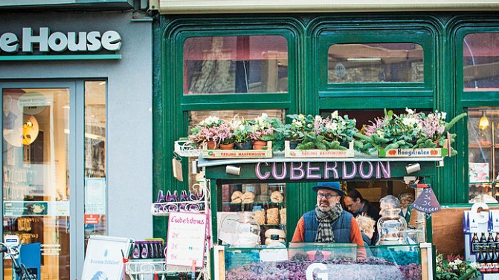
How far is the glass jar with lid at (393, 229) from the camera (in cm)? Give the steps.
Endpoints: (392, 208), (392, 245)
Actual size ≈ 35.7 cm
Size in pixels = 245 − 208 = 37 px
Focal length ≈ 760 px
Depth = focal length × actual size ÷ size in pixels = 760 × 35.7 ÷ 37 = 733.3 cm
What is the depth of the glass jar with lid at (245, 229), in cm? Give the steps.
Endpoints: (246, 211), (246, 247)
Actual size ≈ 34.1 cm
Size in pixels = 247 − 211 = 36 px
Depth = focal length × actual size ÷ size in pixels = 760 × 34.1 ÷ 36 = 719.9 cm
